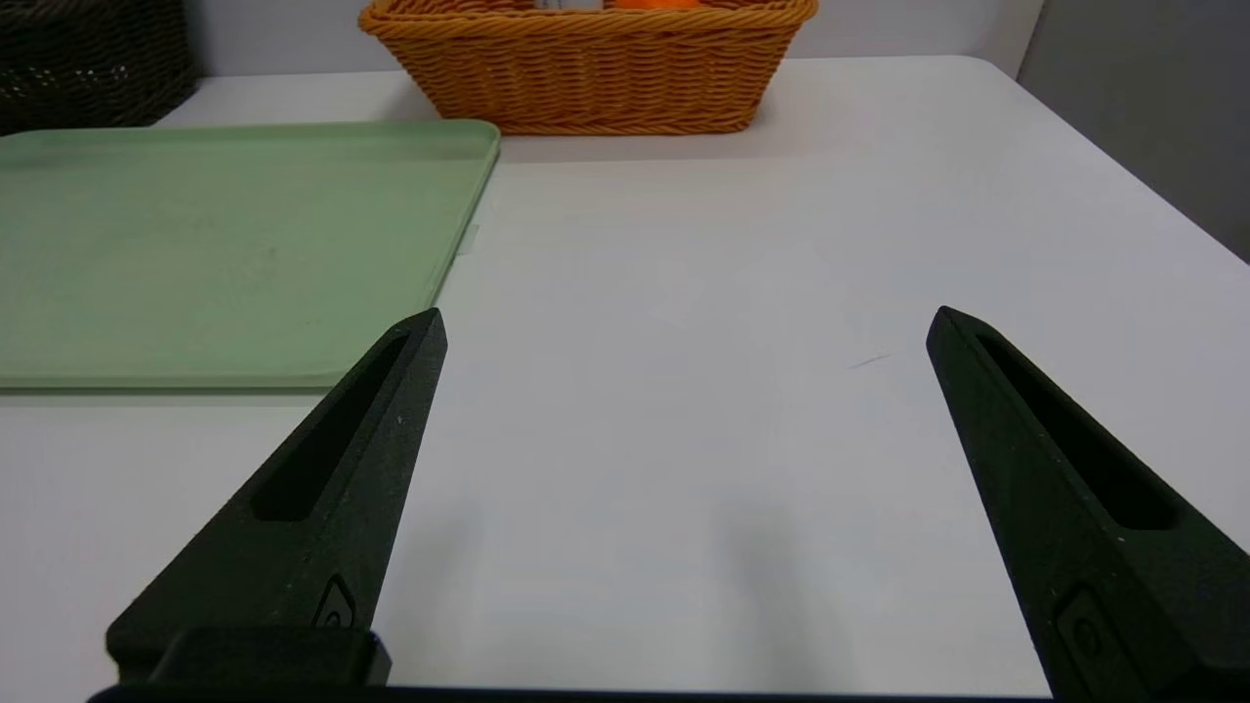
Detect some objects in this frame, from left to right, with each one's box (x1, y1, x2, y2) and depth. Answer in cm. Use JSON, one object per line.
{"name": "brown wicker basket", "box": [0, 0, 199, 135], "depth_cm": 43.3}
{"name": "green tray", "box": [0, 120, 499, 389], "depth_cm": 34.4}
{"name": "brown wicker basket", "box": [359, 0, 817, 135], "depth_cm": 41.0}

